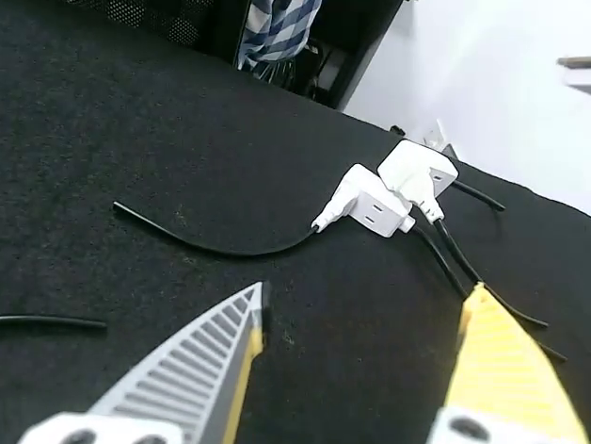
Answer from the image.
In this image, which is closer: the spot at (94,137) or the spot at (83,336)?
the spot at (83,336)
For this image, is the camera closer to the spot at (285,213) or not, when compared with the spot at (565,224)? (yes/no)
yes
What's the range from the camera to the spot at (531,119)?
approximately 111.9 cm
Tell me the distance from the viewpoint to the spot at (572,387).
approximately 27.5 cm
